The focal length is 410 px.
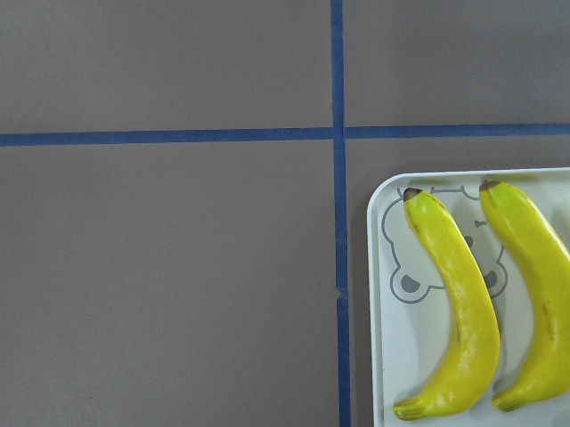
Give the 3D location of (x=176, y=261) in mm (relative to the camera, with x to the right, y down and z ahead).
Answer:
(-91, 39, 347)

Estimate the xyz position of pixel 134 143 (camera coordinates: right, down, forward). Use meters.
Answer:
(-0.125, -0.060, 0.341)

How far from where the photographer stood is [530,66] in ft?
1.155

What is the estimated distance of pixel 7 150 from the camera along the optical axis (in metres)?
0.338

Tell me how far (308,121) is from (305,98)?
1.9 centimetres

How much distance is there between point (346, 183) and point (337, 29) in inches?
5.04

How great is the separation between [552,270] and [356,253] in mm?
154

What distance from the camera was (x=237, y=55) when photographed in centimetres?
34.2

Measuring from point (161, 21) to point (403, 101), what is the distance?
0.692 feet

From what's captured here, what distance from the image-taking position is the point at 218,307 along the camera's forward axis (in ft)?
1.146

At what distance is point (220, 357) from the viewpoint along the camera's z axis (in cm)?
35.1

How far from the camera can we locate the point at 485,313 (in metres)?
0.329

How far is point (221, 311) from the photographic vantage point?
350mm

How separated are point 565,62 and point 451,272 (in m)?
0.210

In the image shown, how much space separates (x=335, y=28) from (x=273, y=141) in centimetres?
10.7

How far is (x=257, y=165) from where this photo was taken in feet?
1.136

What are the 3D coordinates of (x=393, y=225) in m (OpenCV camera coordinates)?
(0.092, 0.008, 0.352)

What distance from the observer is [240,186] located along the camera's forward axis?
0.346m
